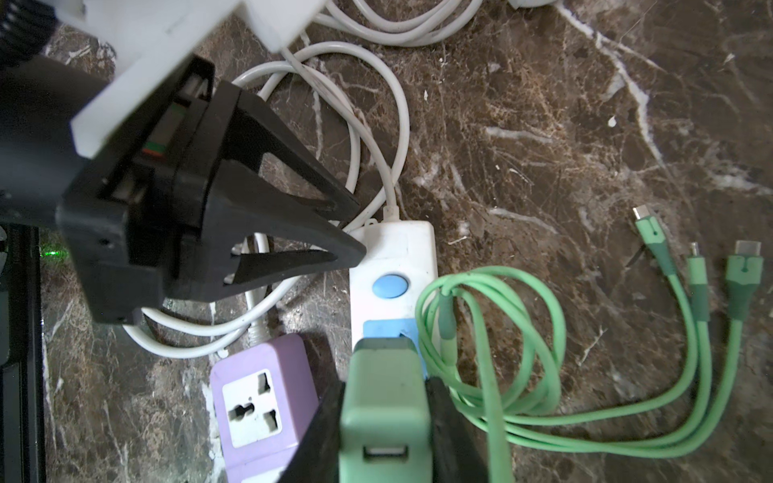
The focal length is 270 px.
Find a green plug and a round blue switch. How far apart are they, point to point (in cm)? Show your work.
Green plug: pixel (648, 225), depth ≈ 15.3 cm
Round blue switch: pixel (390, 285), depth ≈ 15.2 cm
Gap in the image plane ≈ 14.9 cm
Depth gap = 15.3 - 15.2 = 0.1 cm
Total distance = √(gap in the image plane² + depth gap²) = √(14.9² + 0.1²) = 14.9 cm
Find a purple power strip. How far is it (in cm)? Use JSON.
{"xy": [264, 376], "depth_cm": 16.4}
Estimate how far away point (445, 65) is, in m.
0.200
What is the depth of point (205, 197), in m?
0.093
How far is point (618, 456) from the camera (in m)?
0.145
